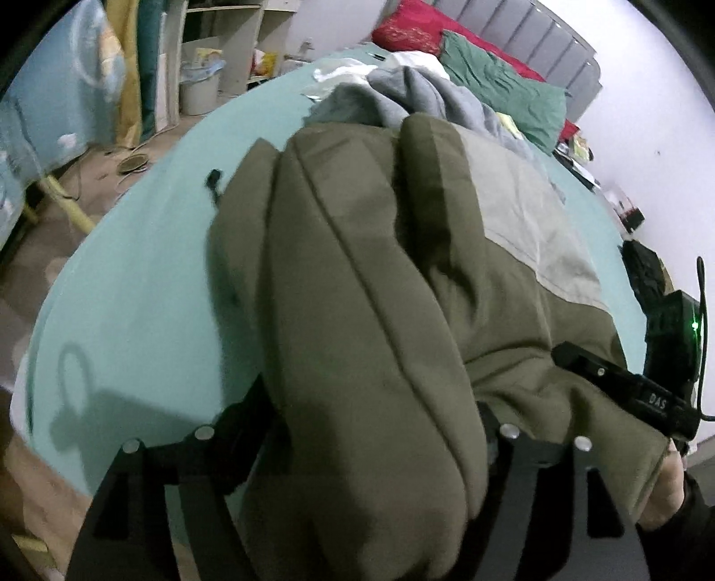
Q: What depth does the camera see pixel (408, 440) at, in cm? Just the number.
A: 5.7
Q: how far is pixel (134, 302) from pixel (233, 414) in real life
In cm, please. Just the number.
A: 9.5
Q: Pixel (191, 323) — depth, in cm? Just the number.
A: 12.2
